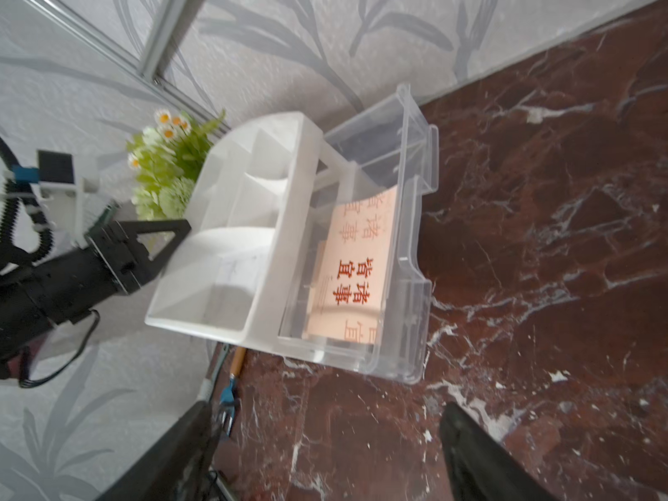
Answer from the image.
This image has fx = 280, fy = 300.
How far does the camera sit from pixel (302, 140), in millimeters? 296 millimetres
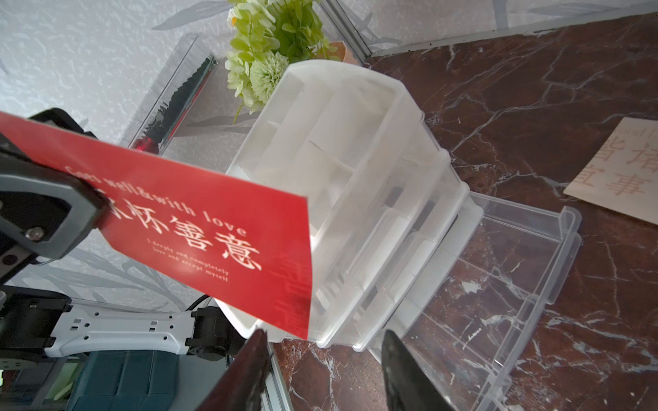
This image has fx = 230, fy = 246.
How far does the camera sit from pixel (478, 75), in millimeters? 403 millimetres
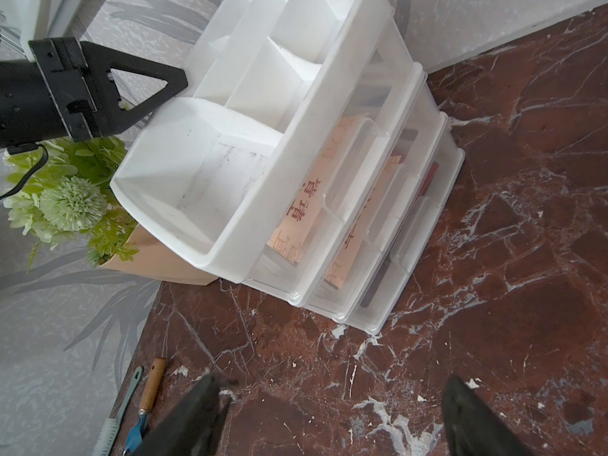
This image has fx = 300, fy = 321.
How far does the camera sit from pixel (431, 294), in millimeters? 324 millimetres
